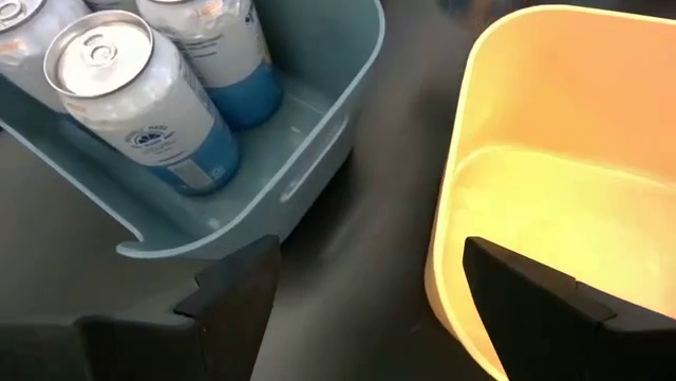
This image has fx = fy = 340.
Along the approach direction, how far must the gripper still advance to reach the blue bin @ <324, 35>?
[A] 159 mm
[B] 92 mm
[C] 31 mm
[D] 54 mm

A

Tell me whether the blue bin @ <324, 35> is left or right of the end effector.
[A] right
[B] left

B

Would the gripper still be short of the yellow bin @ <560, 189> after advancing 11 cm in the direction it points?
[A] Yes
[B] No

A

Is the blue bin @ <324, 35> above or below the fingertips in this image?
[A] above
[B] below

A

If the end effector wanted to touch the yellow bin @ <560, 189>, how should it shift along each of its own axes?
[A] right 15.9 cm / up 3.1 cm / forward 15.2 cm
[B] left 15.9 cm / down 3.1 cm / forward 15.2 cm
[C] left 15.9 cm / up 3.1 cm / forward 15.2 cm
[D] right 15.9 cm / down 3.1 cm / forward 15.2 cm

D

